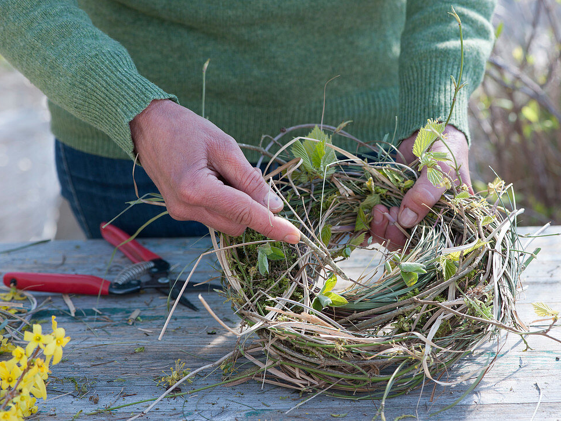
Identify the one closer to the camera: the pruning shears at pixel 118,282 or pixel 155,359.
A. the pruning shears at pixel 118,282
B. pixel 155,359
B
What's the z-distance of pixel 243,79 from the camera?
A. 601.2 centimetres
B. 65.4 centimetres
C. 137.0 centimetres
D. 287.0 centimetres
B
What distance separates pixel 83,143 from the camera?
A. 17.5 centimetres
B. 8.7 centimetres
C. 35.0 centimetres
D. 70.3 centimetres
D
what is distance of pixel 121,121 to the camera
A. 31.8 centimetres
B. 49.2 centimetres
B
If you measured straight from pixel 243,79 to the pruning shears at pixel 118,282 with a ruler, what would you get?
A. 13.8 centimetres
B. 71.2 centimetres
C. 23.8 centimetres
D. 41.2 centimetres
C
